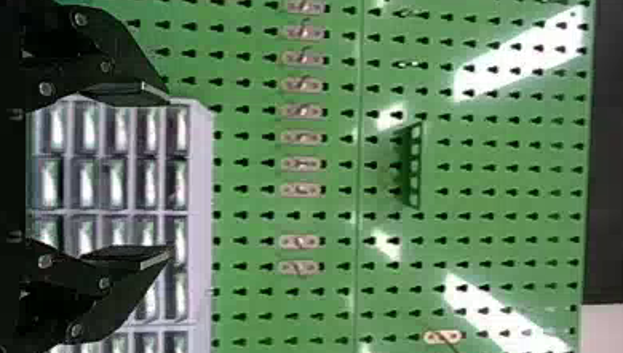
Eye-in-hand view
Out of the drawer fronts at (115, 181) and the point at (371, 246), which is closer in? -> Of the drawer fronts at (115, 181) and the point at (371, 246), the shallower in depth is the drawer fronts at (115, 181).
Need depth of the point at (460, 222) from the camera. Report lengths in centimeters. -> The point at (460, 222) sits 77.1 cm from the camera.
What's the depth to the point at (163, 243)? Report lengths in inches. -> The z-distance from the camera to the point at (163, 243) is 21.9 in.
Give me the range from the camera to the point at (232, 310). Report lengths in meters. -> The camera is separated from the point at (232, 310) by 0.736 m.
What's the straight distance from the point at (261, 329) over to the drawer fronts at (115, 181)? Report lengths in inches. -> Straight-line distance, the point at (261, 329) to the drawer fronts at (115, 181): 17.1 in.
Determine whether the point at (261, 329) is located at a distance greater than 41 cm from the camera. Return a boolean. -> True
